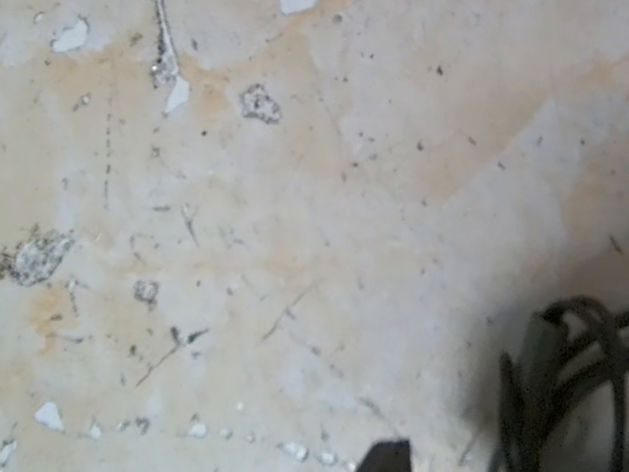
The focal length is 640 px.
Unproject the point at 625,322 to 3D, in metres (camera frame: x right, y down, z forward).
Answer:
(0.048, 0.013, 0.094)

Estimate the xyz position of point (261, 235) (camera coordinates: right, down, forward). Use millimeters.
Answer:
(-9, -1, 133)

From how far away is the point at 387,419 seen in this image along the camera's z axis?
0.121 m

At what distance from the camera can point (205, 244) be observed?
0.460ft

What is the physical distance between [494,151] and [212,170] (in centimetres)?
5.9

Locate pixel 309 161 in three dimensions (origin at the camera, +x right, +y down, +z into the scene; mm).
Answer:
(0, -13, 125)

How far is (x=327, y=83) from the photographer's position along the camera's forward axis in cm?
12.2

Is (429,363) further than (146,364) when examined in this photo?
No

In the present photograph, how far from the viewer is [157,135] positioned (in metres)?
0.145

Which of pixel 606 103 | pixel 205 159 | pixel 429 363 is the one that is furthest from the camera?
pixel 205 159

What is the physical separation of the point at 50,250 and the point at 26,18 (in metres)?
0.049

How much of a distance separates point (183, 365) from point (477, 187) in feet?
0.231

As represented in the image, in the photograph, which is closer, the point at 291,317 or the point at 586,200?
the point at 586,200

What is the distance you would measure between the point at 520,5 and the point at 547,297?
4.6 cm

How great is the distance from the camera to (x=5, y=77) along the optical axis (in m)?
0.168

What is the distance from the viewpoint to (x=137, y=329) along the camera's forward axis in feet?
0.497

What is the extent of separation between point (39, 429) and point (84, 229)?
0.042 m

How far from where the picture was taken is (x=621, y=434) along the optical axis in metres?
0.093

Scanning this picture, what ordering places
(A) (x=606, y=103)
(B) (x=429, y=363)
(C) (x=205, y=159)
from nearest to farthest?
1. (A) (x=606, y=103)
2. (B) (x=429, y=363)
3. (C) (x=205, y=159)

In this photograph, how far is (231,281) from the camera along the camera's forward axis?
13.8 cm

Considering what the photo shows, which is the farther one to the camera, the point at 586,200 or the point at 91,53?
the point at 91,53

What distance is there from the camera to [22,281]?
0.555ft
